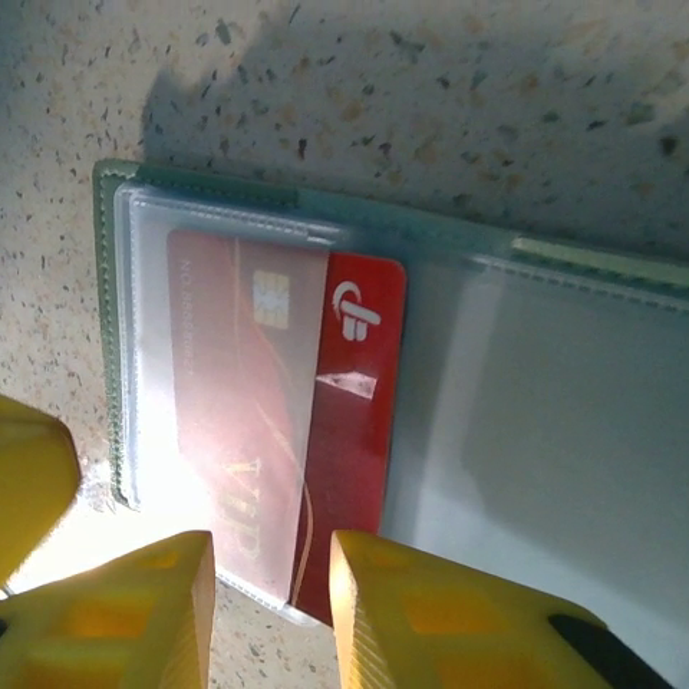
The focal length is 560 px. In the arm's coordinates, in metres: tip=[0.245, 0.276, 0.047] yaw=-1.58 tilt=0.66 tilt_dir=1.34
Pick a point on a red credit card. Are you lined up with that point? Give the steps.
Red credit card: at (355, 416)
Where the gripper would land if lowered straight down: (351, 488)
Offset right in the picture ≈ 0.001 m
Offset up in the picture ≈ 0.016 m
Picture right, in the arm's axes = (cos(yaw), sin(yaw)) = (cos(-1.58), sin(-1.58)) = (-0.009, -1.000)
Picture up, in the arm's axes = (-sin(yaw), cos(yaw)) = (1.000, -0.009)
Move = offset right · picture right + offset up · picture up = 0.001 · (-0.009, -1.000) + 0.016 · (1.000, -0.009) = (0.016, -0.001) m
New position = tip + move = (0.245, 0.276) + (0.016, -0.001) = (0.261, 0.275) m
Distance to move = √(0.016² + (-0.001)²) = 0.016 m
Lined up (within 0.02 m)? 0.016 < 0.02, so yes
